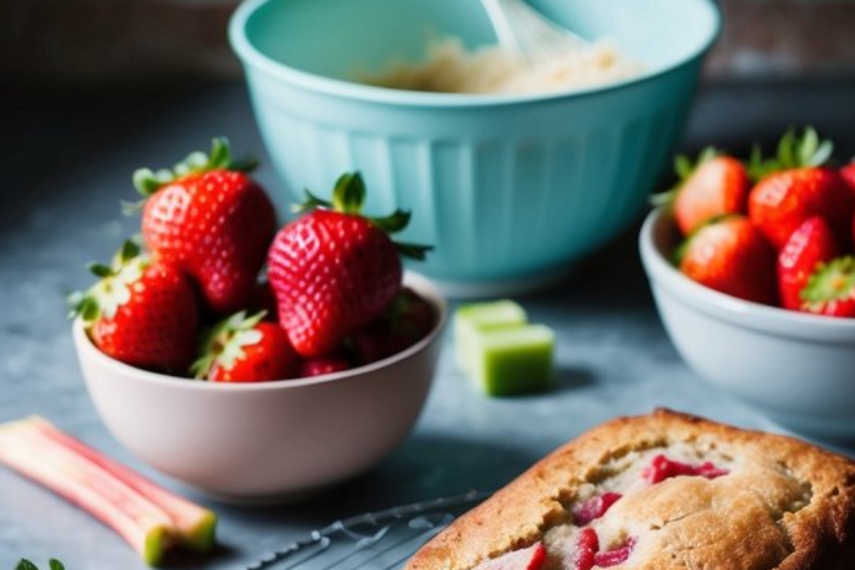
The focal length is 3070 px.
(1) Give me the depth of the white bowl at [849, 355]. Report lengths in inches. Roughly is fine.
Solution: Approximately 42 inches
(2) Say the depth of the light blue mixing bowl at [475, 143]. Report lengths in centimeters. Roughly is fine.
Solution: Approximately 118 centimeters
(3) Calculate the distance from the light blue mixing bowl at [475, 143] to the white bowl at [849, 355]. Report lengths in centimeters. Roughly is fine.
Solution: Approximately 19 centimeters
